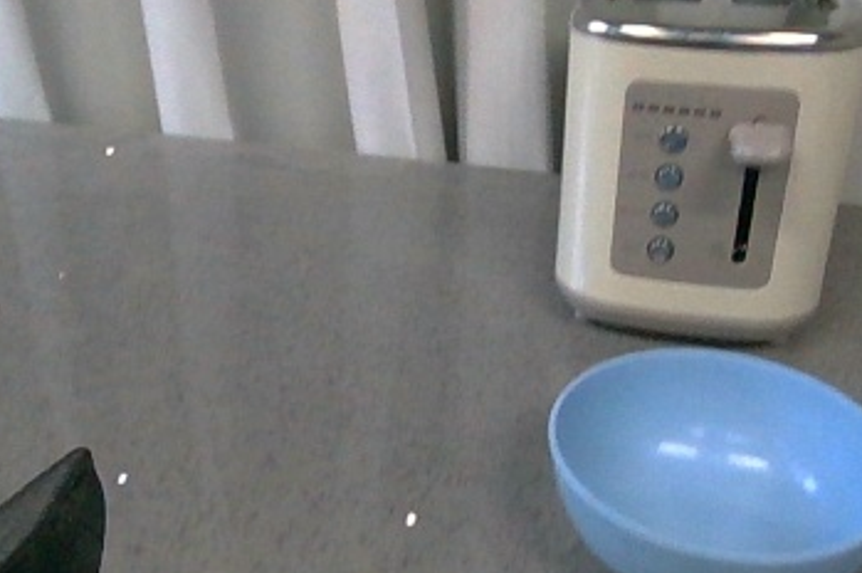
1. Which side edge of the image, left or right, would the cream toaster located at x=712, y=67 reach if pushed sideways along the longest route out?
Left.
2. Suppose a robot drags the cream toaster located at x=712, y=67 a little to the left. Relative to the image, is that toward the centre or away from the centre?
Toward the centre.
